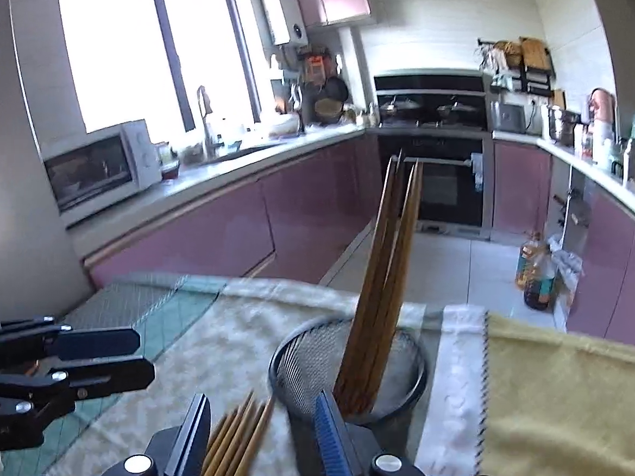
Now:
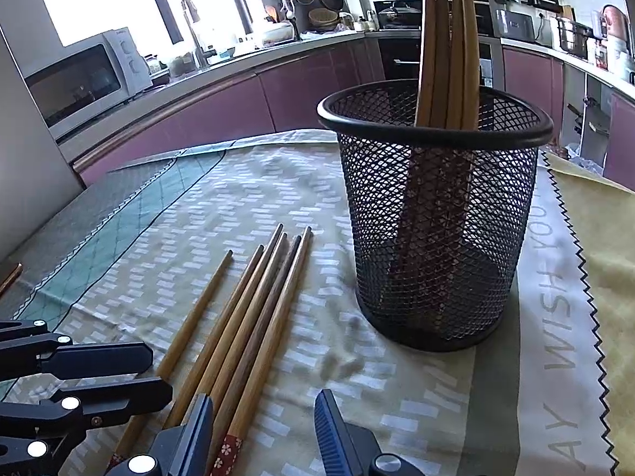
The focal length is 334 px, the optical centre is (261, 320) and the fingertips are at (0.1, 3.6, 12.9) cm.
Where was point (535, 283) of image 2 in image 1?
[431, 453]
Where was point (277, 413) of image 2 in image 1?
out of view
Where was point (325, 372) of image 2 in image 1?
out of view
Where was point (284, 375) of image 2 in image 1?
out of view
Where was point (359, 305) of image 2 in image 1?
[296, 464]
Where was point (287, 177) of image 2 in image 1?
[263, 338]
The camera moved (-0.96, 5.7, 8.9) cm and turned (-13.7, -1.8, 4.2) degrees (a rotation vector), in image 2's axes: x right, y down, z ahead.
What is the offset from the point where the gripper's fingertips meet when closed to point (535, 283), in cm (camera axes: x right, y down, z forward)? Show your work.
In image 1: (431, 453)
Lens distortion: too large to triangulate
Estimated depth ≈ 13.6 cm
Right of the camera ≈ 15.0 cm
Down from the camera ≈ -2.0 cm
From the fingertips = (right, down, depth) − fingertips = (15.0, -2.0, 13.6) − (0.1, 3.6, 12.9) = (14.9, -5.6, 0.7) cm
Between the fingers? no
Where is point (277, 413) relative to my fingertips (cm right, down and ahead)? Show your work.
In image 1: out of view, so can't triangulate
Estimated depth ≈ 13.8 cm
Right of the camera ≈ 0.7 cm
Down from the camera ≈ 4.0 cm
From the fingertips = (right, down, depth) − fingertips = (0.7, 4.0, 13.8) − (0.1, 3.6, 12.9) = (0.6, 0.4, 0.9) cm
Between the fingers? maybe
